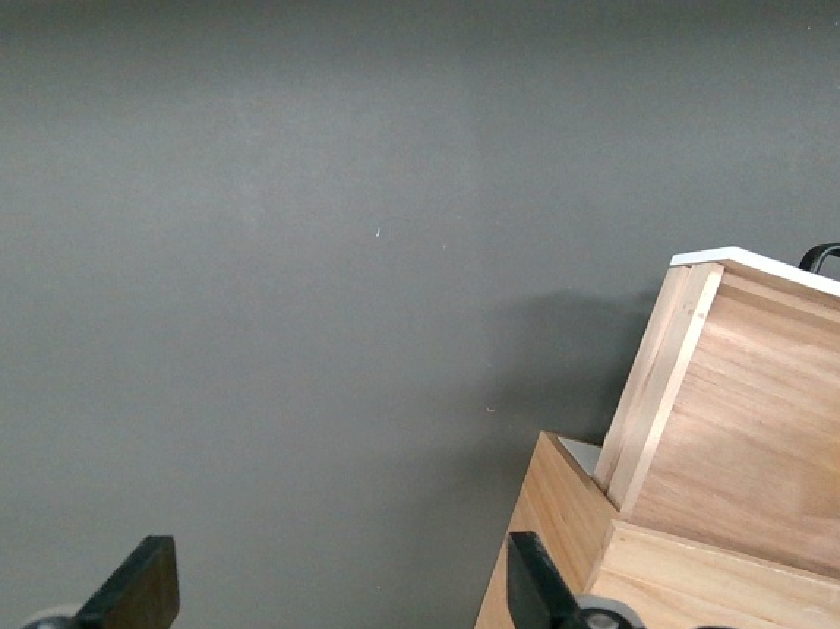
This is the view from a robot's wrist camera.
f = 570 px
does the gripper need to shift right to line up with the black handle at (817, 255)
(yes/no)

yes

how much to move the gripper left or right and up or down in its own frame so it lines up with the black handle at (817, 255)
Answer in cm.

right 31.1cm / up 11.3cm

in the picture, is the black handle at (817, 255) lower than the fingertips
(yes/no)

no

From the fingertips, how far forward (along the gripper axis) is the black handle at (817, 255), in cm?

approximately 23.4cm

